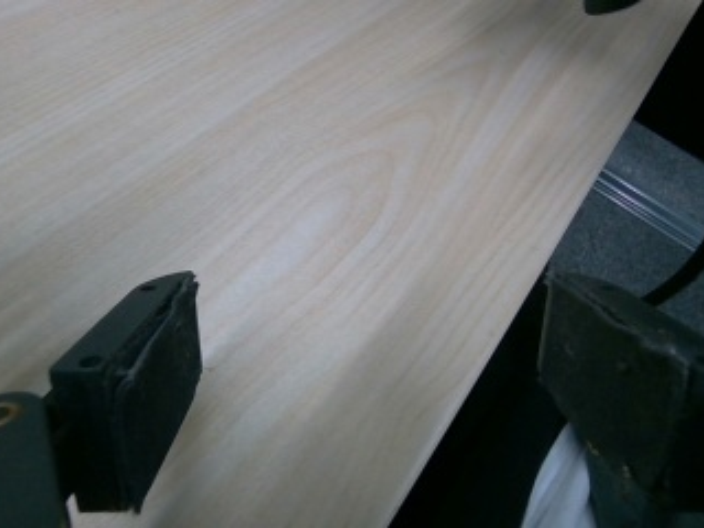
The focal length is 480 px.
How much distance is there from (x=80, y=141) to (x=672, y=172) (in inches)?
62.96

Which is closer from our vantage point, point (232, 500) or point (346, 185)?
point (232, 500)

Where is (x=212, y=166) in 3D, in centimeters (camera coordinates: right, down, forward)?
(-4.3, -3.0, 14.5)

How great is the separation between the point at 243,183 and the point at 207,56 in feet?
0.195

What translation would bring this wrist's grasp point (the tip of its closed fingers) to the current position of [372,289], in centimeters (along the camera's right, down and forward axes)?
(0.1, 0.0, 2.3)

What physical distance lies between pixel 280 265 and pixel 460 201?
0.220 feet

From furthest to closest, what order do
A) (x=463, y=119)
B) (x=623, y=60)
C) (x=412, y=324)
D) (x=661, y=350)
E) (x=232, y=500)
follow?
(x=623, y=60) > (x=463, y=119) > (x=412, y=324) > (x=232, y=500) > (x=661, y=350)

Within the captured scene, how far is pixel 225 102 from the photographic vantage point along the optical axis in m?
0.160

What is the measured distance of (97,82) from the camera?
0.497 ft

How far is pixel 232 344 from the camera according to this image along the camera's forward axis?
11.9cm

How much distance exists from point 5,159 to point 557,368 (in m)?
0.150

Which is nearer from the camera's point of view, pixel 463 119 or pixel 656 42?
pixel 463 119

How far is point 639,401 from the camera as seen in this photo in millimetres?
72

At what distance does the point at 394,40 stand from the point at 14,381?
180mm

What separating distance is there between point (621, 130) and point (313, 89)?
0.433 feet

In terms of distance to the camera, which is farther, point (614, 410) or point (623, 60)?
point (623, 60)

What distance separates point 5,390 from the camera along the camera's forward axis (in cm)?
10.1

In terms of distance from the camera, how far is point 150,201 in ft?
0.439

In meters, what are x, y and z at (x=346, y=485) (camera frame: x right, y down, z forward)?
(-0.001, 0.051, 0.109)

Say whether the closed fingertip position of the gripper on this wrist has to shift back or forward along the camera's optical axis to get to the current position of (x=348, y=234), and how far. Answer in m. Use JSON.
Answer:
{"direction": "forward", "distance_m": 0.030}

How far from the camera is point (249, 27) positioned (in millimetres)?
183

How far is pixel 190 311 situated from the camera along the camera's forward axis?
83mm

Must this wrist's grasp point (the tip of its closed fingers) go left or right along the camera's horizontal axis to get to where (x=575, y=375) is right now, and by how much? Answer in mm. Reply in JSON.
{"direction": "right", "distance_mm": 35}

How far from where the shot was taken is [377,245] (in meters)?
0.145

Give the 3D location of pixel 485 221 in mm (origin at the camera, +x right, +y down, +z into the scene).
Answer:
(44, -14, 160)

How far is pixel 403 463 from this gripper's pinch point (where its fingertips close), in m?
0.041

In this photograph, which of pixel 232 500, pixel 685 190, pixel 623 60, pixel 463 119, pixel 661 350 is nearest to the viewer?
pixel 661 350
